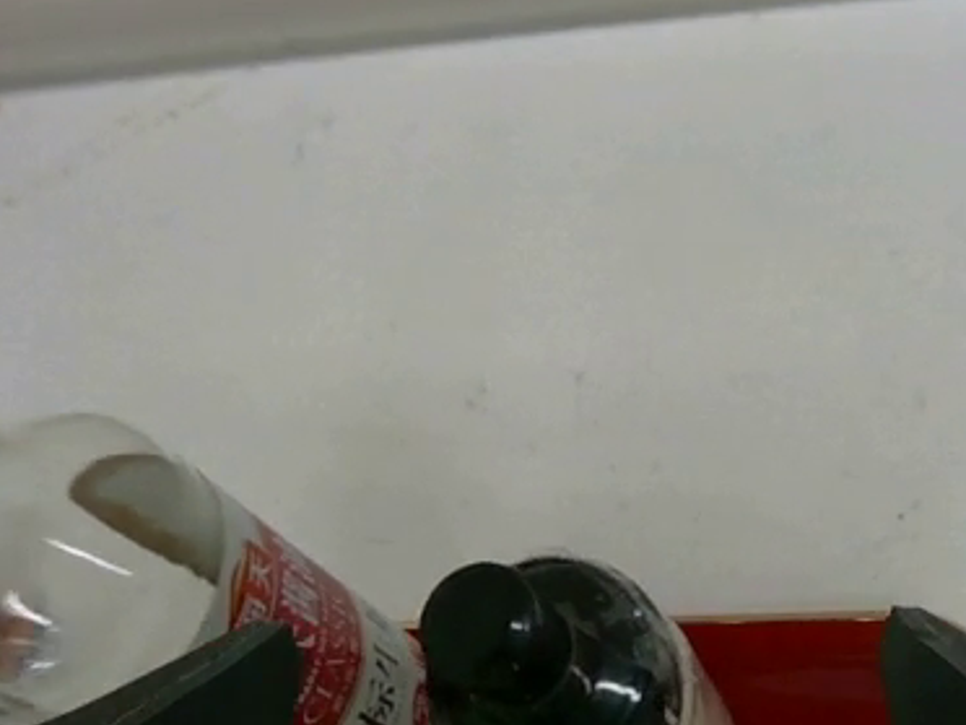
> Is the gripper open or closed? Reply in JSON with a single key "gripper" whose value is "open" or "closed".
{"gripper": "open"}
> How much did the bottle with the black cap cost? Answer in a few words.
Can't tell from the photo.
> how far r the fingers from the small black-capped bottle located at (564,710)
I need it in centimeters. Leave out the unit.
7.0
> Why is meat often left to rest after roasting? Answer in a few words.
So it keeps its juices.
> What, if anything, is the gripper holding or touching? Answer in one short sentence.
The gripper doesn't appear to be holding anything, though its left finger is close to or touching the clear container with a red and white label.
